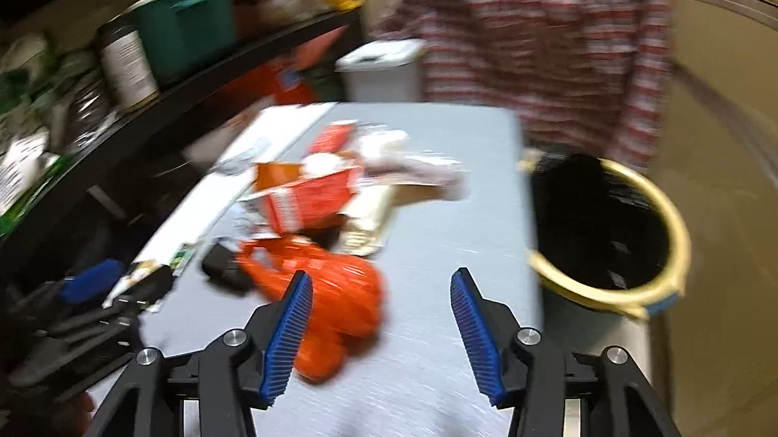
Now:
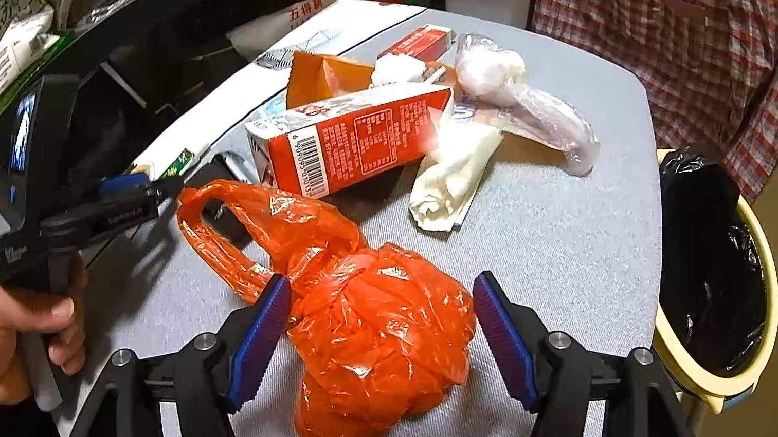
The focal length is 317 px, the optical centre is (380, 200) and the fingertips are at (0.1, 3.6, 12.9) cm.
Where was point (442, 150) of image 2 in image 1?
[356, 208]
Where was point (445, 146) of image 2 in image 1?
[357, 205]
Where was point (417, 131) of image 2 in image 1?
[338, 199]
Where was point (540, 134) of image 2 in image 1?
[419, 180]
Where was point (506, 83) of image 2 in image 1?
[392, 154]
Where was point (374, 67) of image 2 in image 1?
[302, 164]
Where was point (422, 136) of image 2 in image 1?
[342, 202]
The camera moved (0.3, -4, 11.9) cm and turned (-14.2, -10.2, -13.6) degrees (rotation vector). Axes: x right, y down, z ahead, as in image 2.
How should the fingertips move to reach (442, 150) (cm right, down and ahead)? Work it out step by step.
Same point in image 1: (356, 208)
Lens distortion: small
With the camera's turn undone = (356, 208) rotated by (14.2, 10.2, 13.6) degrees = (421, 129)
Parallax in x = 421 - 442 = -21 px
Pixels from centre = 421 - 380 = 41 px
Depth = (focal length * move right - pixels from centre * move ahead) / parallax = (317 * 0.3 - 41 * 11.9) / (-21) = (95.1 - 487.9) / (-21) = -392.8 / (-21) = 18.7 cm
Right of the camera = (x - centre x) * depth / focal length = (442 - 380) * 18.7 / 317 = 3.7 cm
Down from the camera = (y - centre y) * depth / focal length = (150 - 200) * 18.7 / 317 = -2.9 cm
From the fingertips = (right, down, depth) - fingertips = (3.7, -2.9, 18.7) - (0.1, 3.6, 12.9) = (3.6, -6.5, 5.8) cm
Between the fingers? no
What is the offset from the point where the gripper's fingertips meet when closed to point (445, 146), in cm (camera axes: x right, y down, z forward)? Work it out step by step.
Same point in image 1: (357, 205)
Lens distortion: small
With the camera's turn undone = (357, 205) rotated by (14.2, 10.2, 13.6) degrees = (423, 127)
Parallax in x = 423 - 445 = -22 px
Pixels from centre = 423 - 380 = 43 px
Depth = (focal length * move right - pixels from centre * move ahead) / parallax = (317 * 0.3 - 43 * 11.9) / (-22) = (95.1 - 511.7) / (-22) = -416.6 / (-22) = 18.9 cm
Right of the camera ≈ 4.0 cm
Down from the camera ≈ -3.4 cm
From the fingertips = (right, down, depth) - fingertips = (4.0, -3.4, 18.9) - (0.1, 3.6, 12.9) = (3.9, -7.0, 6.0) cm
Between the fingers? no
